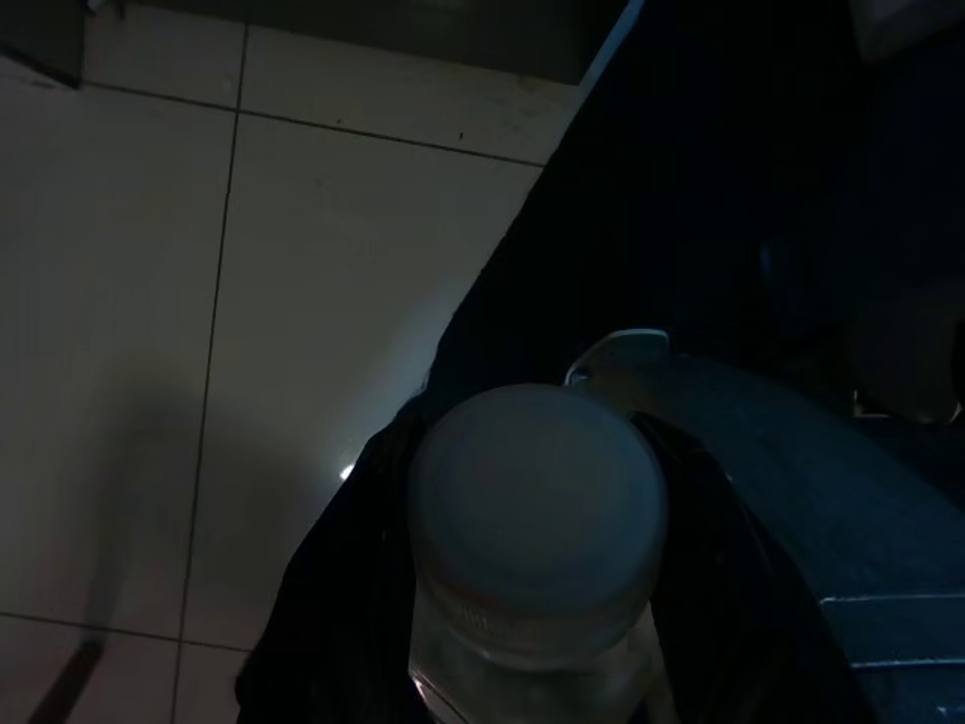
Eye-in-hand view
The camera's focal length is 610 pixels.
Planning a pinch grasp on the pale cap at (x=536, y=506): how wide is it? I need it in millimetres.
Approximately 34mm
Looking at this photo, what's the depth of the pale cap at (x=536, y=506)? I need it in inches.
Approximately 3.2in
